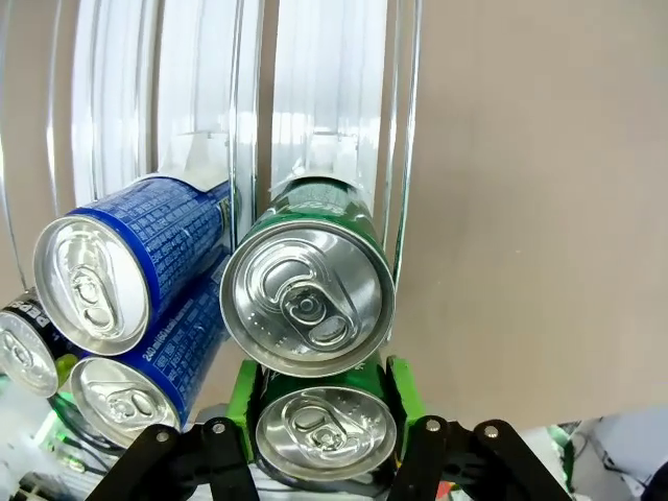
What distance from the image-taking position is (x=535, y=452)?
44.0 centimetres

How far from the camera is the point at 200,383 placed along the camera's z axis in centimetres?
15.7

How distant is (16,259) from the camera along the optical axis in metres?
0.259

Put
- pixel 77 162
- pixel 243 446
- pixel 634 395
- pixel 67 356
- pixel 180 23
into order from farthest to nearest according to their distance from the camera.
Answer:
1. pixel 634 395
2. pixel 77 162
3. pixel 180 23
4. pixel 67 356
5. pixel 243 446

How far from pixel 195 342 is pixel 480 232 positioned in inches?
7.60

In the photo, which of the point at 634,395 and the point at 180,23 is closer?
the point at 180,23

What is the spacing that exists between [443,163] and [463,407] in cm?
21.0

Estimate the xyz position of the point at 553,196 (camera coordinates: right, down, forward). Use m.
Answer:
(0.156, -0.045, 0.238)

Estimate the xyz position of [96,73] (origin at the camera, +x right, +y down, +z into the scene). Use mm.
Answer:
(-162, -127, 202)

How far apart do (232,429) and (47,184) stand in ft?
0.865

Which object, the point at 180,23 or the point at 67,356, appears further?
the point at 180,23

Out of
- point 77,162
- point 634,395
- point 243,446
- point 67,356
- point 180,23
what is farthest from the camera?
point 634,395

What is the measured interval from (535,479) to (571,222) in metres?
0.228

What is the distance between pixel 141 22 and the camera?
19.2 centimetres

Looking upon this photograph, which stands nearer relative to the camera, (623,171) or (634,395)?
(623,171)

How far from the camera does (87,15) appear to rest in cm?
18.5

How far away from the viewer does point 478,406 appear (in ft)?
1.002

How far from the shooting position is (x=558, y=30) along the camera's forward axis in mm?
195

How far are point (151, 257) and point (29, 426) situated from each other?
0.594 meters

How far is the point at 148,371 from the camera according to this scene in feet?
0.407

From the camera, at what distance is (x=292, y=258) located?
0.105 m

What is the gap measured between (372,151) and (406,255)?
7.4 cm

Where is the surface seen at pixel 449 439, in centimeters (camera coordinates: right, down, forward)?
(3.2, 5.1, 9.6)
